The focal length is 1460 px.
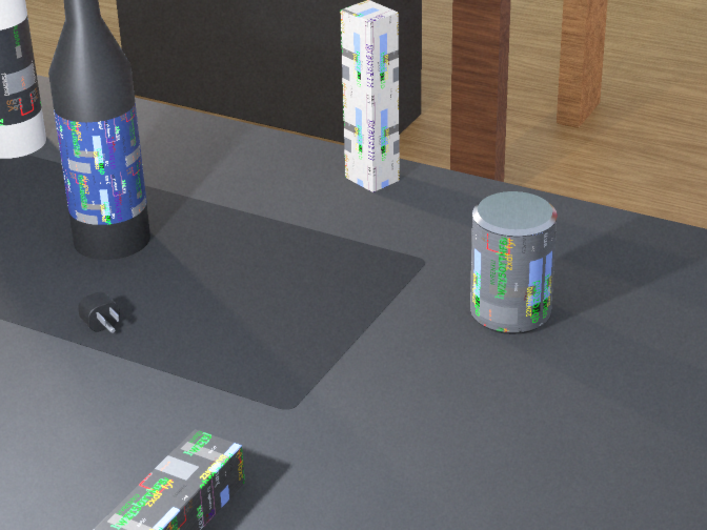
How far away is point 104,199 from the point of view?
1398 mm

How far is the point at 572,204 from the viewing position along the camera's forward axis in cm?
150.5

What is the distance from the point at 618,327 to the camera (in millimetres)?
1319

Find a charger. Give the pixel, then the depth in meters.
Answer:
[99, 311], 1.321 meters

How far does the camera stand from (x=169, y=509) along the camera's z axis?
1071 mm

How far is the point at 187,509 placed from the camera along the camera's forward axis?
108.1cm

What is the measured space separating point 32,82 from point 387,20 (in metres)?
0.412

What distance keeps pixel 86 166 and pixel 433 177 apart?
38.2 centimetres

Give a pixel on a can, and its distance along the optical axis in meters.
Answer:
(512, 262), 1.268 meters

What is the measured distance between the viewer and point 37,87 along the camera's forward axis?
5.281 ft

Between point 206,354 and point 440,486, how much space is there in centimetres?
26.7

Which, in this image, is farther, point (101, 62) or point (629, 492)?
point (101, 62)

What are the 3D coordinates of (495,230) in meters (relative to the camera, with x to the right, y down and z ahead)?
(0.122, -0.029, 1.259)

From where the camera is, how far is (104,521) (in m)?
1.062

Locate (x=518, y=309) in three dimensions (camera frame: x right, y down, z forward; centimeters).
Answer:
(14.6, 4.0, 129.4)

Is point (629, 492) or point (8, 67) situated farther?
point (8, 67)

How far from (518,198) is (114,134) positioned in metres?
0.380

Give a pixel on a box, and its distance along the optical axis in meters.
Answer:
[370,94], 1.473 meters

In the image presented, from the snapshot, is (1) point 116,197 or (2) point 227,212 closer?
(1) point 116,197

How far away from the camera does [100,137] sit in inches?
53.65
